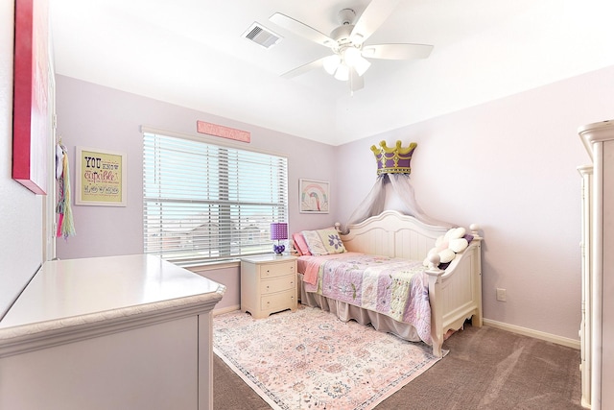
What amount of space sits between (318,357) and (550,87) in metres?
3.12

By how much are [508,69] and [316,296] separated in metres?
3.11

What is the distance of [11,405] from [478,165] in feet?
11.5

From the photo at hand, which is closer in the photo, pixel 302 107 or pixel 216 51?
pixel 216 51

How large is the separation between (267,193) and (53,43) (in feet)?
7.77

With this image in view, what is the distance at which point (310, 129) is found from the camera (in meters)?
4.10

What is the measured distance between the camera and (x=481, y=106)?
9.69ft

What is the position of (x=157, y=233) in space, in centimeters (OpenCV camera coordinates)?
(-151, 29, 282)

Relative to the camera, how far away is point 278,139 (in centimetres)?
380

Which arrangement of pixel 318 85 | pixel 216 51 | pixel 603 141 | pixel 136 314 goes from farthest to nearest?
pixel 318 85
pixel 216 51
pixel 603 141
pixel 136 314

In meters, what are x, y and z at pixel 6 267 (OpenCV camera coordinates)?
(-0.66, 0.14, 0.61)

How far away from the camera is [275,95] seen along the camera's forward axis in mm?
3459

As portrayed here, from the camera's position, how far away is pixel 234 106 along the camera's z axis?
3.28m

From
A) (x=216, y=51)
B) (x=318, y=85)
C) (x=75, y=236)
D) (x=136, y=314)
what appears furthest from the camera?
(x=318, y=85)

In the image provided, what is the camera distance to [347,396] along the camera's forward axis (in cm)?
172

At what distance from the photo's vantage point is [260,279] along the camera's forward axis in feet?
10.0

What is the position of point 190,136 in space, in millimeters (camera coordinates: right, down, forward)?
(-1260, -736, 3002)

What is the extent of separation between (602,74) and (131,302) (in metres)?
3.52

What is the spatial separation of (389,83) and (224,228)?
269 centimetres

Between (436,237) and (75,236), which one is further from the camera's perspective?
(436,237)

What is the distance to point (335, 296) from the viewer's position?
3023 millimetres

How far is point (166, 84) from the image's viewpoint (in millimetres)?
2770

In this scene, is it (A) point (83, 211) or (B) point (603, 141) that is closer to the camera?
(B) point (603, 141)
